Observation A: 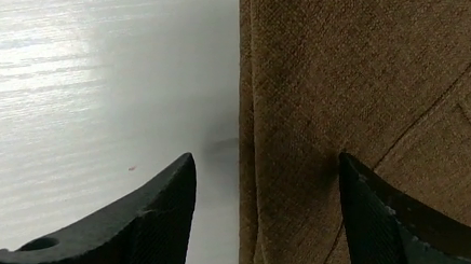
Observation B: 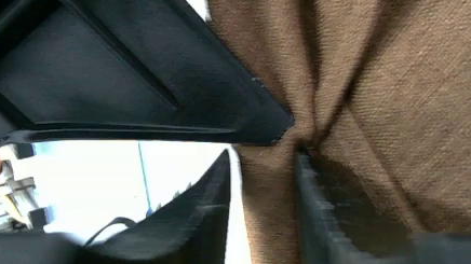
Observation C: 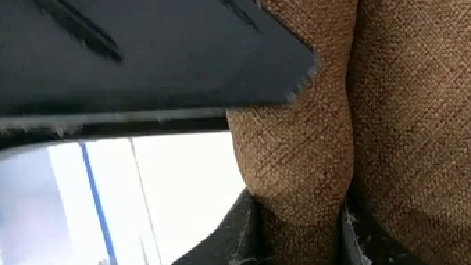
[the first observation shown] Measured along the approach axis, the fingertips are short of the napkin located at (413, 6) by 4 centimeters.
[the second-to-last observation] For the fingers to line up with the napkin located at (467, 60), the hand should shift 5 centimeters right.
